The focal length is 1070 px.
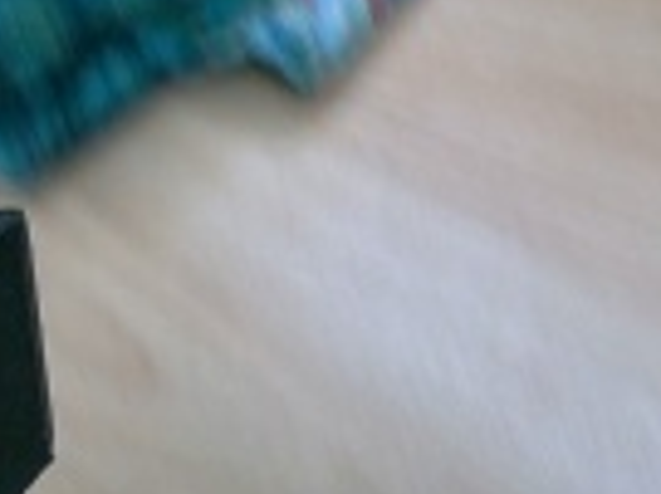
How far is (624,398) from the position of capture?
14.6cm

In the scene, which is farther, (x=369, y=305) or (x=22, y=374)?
(x=369, y=305)

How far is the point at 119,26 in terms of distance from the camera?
19.0 cm

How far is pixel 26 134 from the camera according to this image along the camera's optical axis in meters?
0.180

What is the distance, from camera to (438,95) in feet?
0.594

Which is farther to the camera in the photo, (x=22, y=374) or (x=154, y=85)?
(x=154, y=85)

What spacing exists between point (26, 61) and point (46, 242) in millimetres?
34

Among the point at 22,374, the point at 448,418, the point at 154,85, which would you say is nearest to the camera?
the point at 22,374

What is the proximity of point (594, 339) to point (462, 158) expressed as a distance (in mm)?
39

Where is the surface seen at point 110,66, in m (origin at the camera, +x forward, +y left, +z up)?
(0.186, 0.037, 0.031)

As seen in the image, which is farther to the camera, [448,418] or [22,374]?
[448,418]

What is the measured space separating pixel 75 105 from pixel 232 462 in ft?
0.230

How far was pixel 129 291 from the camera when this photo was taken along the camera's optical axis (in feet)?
0.538

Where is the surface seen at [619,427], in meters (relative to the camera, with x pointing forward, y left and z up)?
(0.144, -0.040, -0.025)

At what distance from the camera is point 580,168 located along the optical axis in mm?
169

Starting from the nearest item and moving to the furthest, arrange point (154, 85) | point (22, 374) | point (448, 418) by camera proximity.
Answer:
point (22, 374) → point (448, 418) → point (154, 85)

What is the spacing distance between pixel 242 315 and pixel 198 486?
26 millimetres

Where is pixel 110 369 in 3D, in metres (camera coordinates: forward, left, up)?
(0.157, 0.030, -0.017)

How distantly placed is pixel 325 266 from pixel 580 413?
0.144ft

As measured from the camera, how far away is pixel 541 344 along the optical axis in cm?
15.3

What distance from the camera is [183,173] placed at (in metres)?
0.175

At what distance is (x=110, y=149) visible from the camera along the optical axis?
180 mm
